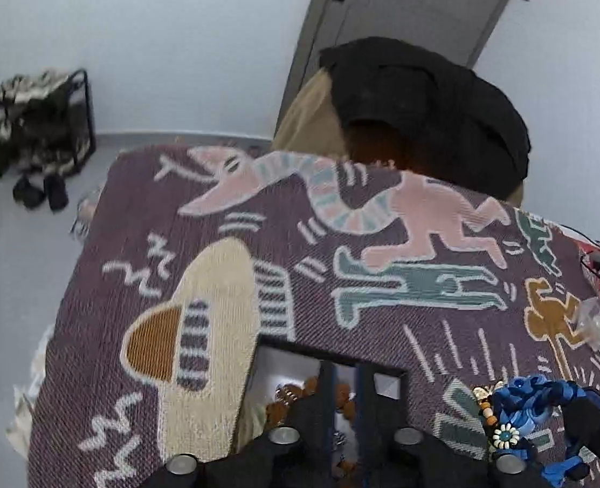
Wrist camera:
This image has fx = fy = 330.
**The open box at (254, 395) and the patterned cloth at (394, 244): distance?**
24.4 cm

**How far back from the lens is the open box at (254, 395)?**
19.4 cm

**Could you check if the point at (421, 130) is closer to the camera than 100 cm?**
yep

